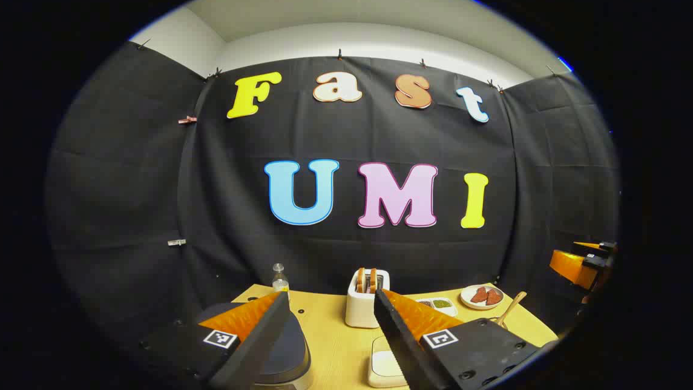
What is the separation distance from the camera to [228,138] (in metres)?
0.829

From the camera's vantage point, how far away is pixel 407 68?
0.804 metres

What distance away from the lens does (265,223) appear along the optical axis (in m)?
0.791

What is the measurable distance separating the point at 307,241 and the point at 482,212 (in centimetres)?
81.1

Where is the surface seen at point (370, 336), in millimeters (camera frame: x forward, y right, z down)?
(441, 86, 489)

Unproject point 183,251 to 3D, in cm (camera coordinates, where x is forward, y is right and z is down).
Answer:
(68.5, -83.1, 31.7)

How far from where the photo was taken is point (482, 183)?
73.5 cm

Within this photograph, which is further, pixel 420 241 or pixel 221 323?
pixel 420 241

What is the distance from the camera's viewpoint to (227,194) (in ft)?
2.589

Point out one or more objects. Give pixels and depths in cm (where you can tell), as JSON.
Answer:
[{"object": "dark rice cooker", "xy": [286, 356]}, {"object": "wooden table", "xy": [333, 328], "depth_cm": 48.5}, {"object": "white square container", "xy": [384, 363]}, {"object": "small bottle", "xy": [280, 278], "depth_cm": 63.9}]

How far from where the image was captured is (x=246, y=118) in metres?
0.836

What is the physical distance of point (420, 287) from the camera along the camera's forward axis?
768mm

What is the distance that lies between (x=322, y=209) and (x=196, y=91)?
1155mm

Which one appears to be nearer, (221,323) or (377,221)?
(221,323)

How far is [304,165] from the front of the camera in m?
0.827

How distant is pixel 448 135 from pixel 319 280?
953 millimetres

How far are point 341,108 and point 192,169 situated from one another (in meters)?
0.840
